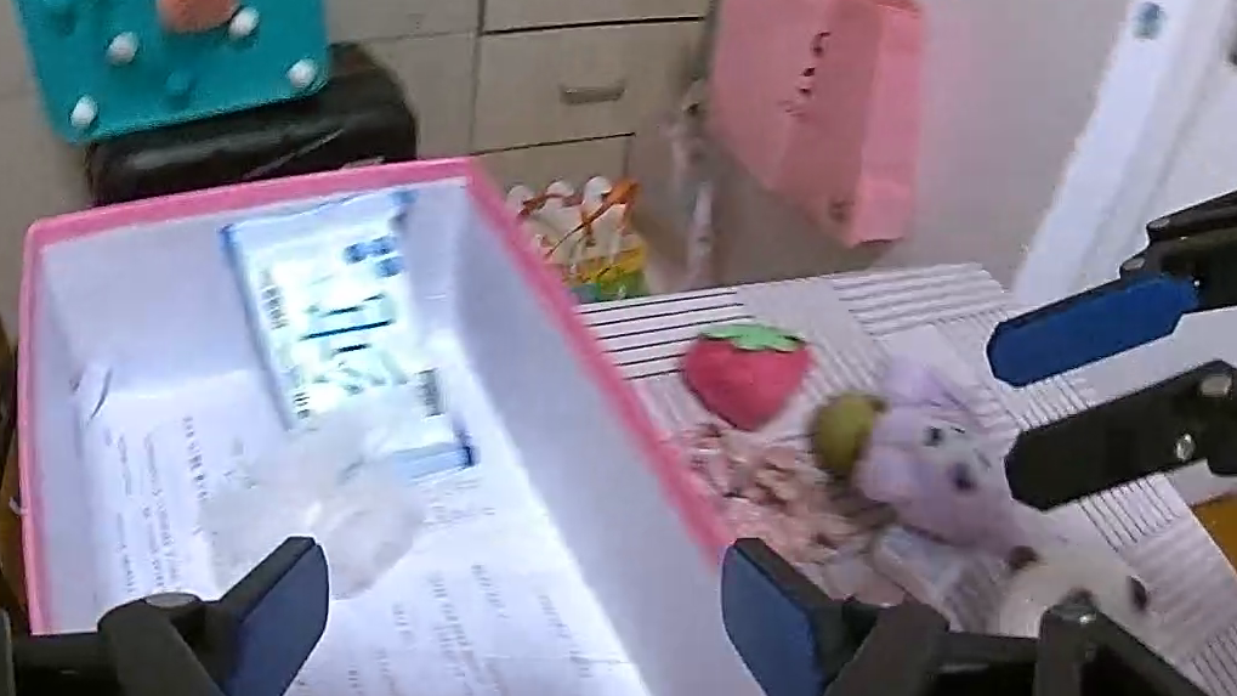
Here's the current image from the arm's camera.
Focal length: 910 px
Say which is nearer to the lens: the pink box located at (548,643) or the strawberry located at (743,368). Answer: pink box
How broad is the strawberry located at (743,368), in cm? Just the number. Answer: 5
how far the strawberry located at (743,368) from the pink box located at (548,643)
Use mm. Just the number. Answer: 170
